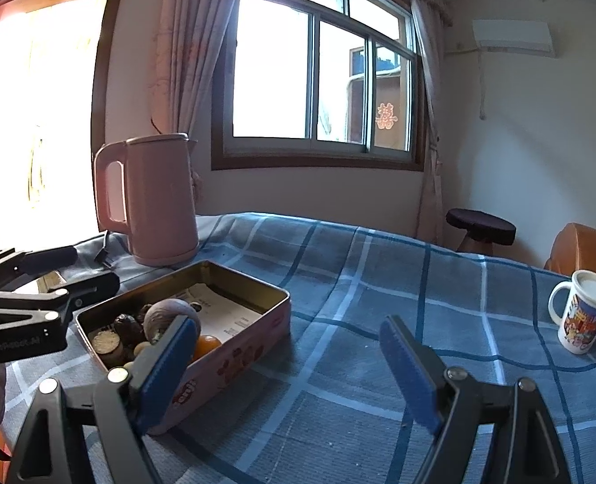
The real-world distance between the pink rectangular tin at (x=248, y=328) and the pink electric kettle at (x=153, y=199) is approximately 311 millimeters.
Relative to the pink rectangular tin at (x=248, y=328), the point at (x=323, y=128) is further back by 1402 millimeters.
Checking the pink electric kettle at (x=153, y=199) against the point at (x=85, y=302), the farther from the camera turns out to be the pink electric kettle at (x=153, y=199).
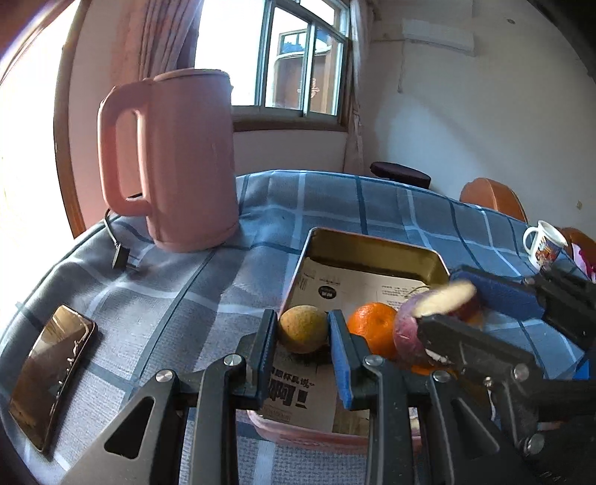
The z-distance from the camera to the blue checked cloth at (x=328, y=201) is 373 millimeters.
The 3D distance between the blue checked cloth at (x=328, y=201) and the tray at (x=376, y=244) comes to 156 millimeters.
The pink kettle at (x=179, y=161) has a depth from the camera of 220 millimeters.
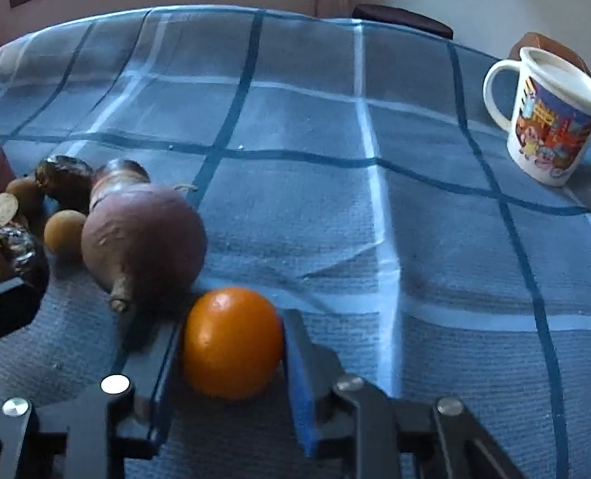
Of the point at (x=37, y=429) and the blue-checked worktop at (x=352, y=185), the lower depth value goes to the point at (x=37, y=429).
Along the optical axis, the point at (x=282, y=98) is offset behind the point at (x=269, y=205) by 86 millimeters.
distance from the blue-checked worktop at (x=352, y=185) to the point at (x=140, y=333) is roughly 141 millimeters
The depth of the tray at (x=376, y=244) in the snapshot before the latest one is 243 millimeters.
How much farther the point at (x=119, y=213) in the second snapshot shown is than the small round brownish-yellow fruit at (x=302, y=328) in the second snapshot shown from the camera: 101 millimeters.
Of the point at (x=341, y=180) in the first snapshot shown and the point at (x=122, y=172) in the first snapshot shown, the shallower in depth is the point at (x=122, y=172) in the first snapshot shown.
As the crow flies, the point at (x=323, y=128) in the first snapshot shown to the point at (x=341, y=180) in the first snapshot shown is 360 millimeters.
